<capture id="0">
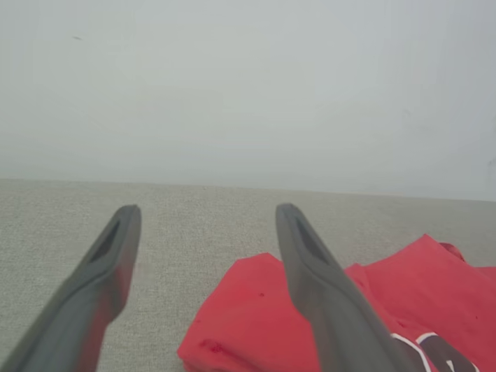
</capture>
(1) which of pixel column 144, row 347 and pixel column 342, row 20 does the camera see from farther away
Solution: pixel column 342, row 20
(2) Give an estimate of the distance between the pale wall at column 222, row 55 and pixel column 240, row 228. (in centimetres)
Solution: 31.1
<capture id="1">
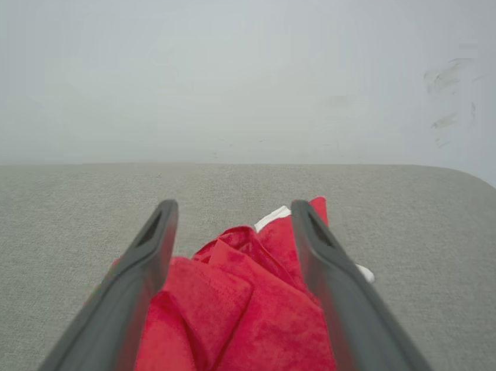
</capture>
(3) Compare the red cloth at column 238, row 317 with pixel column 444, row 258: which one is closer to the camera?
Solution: red cloth at column 238, row 317
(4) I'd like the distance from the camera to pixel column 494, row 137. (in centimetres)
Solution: 61.2
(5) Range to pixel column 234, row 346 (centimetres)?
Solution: 18.1
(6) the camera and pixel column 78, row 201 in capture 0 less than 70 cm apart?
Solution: Yes.
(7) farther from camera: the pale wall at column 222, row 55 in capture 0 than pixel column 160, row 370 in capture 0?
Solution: Yes.
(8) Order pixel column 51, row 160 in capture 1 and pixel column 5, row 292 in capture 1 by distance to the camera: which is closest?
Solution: pixel column 5, row 292 in capture 1
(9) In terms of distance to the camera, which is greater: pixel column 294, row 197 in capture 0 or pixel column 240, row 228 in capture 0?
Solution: pixel column 294, row 197 in capture 0
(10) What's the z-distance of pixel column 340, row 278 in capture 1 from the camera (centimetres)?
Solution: 7.6
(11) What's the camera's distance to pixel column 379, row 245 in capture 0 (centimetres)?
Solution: 40.2
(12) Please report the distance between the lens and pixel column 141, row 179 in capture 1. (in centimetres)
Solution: 44.6
